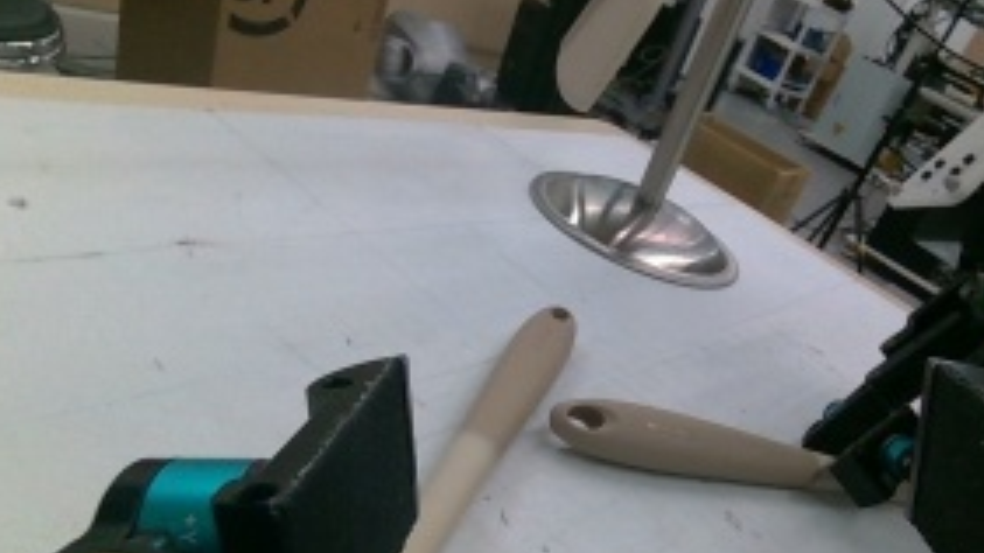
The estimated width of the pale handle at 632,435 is 2 cm.
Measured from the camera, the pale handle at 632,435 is 28 cm away.
